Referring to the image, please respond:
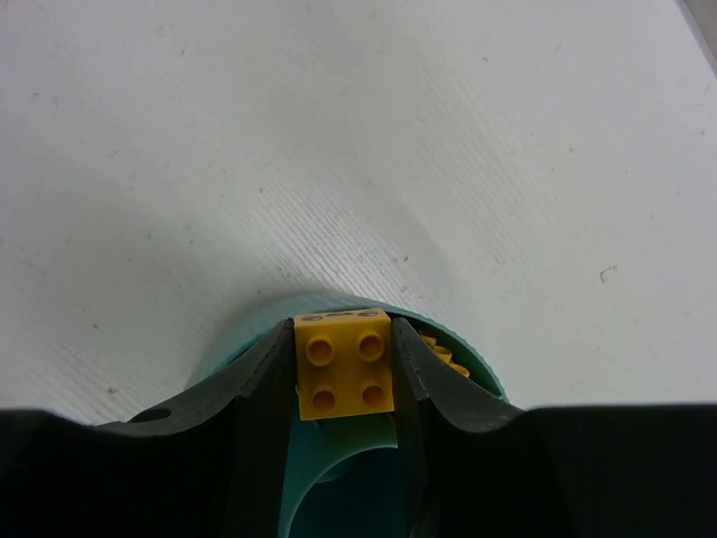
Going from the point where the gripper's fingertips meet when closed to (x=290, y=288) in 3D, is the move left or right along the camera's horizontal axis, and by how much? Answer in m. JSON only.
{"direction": "left", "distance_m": 0.035}

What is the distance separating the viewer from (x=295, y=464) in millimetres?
166

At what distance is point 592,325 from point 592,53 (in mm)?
193

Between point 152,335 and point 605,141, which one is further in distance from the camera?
point 605,141

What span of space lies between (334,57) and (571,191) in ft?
0.605

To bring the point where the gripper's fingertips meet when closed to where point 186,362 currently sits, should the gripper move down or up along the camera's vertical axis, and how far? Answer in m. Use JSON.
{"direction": "down", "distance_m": 0.030}

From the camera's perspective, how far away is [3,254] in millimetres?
214

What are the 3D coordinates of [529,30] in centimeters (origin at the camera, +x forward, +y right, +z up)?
(29.2, 11.2, 16.1)

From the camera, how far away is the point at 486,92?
0.285 metres

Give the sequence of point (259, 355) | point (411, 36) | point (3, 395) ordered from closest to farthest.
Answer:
point (259, 355), point (3, 395), point (411, 36)

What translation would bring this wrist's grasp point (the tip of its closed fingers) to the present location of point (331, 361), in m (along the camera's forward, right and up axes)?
(-0.011, -0.004, -0.009)

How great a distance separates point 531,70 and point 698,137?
159mm

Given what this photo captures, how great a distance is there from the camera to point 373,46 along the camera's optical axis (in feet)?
0.858

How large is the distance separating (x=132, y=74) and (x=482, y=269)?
23.0cm

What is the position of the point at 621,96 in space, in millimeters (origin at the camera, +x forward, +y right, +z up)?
(317, 188, 127)

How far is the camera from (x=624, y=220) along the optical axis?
32.3 cm

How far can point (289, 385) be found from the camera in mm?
127

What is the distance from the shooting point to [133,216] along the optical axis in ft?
0.752

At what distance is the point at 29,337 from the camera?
21.8 centimetres

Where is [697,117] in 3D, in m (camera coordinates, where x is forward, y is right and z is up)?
(0.339, 0.261, 0.120)

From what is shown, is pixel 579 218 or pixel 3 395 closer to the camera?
pixel 3 395

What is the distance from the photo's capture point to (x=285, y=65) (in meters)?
0.247

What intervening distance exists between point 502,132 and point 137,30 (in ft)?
0.723

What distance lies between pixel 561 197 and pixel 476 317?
10.4cm

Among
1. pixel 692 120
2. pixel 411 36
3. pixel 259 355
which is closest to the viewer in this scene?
pixel 259 355

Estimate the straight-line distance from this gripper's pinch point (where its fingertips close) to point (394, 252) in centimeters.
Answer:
13.0

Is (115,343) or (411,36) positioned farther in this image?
(411,36)
